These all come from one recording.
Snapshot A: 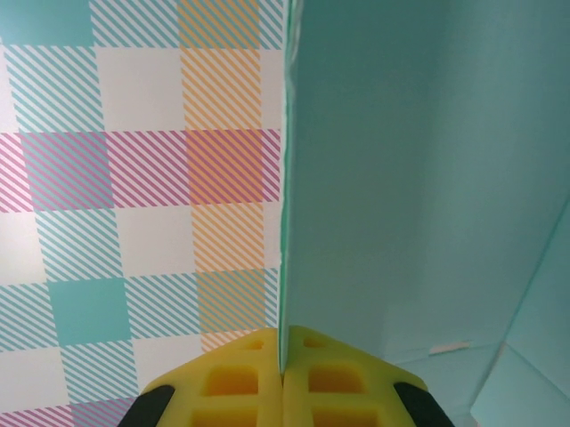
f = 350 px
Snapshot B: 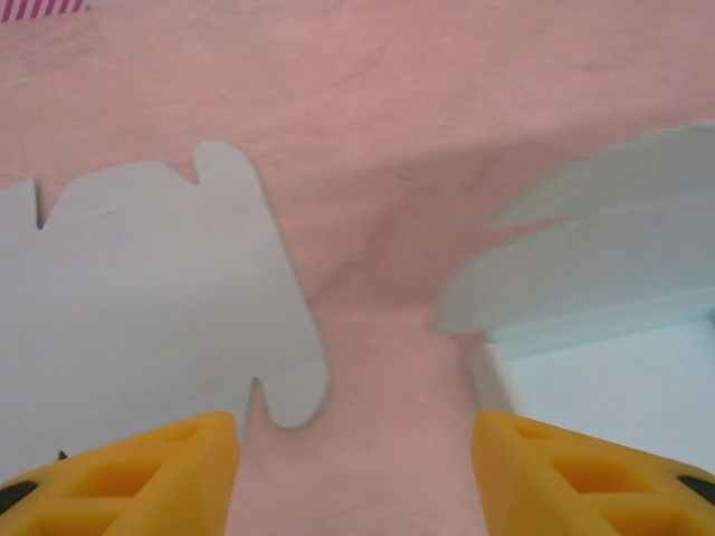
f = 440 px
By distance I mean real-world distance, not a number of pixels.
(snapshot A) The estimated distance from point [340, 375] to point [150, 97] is 39 centimetres.
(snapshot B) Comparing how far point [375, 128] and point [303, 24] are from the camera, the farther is point [303, 24].
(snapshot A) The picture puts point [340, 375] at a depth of 7 centimetres.
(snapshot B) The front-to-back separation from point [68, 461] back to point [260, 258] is 20 centimetres.
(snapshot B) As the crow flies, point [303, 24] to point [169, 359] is 30 centimetres.
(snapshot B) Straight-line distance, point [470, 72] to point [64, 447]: 37 centimetres.
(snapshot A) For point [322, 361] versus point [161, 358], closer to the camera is point [322, 361].
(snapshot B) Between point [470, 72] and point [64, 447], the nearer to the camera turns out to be point [64, 447].
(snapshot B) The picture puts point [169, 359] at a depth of 24 centimetres.
